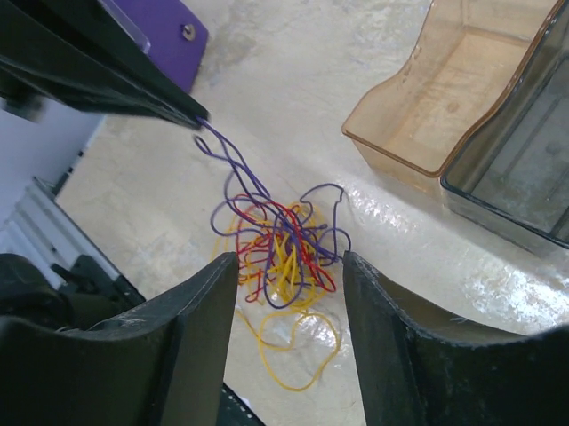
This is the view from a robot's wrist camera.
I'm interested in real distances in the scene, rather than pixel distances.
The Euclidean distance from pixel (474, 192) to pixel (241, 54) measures 12.1 in.
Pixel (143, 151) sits 17.6 in from the camera.
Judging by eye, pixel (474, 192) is 10.6 in from the camera.
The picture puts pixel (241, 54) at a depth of 16.4 in.
